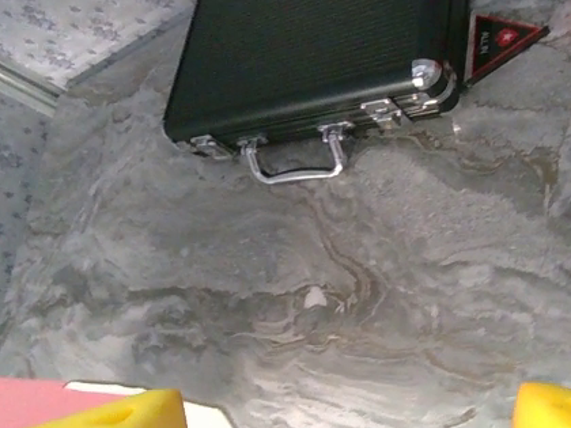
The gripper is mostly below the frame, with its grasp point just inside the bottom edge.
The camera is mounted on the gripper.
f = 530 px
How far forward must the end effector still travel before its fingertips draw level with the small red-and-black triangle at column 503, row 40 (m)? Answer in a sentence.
To be level with the small red-and-black triangle at column 503, row 40, the gripper must still advance 0.351 m.
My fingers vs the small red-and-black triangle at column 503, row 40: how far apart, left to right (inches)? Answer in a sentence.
To line the gripper up with the small red-and-black triangle at column 503, row 40, it needs to move 4.8 in to the right.
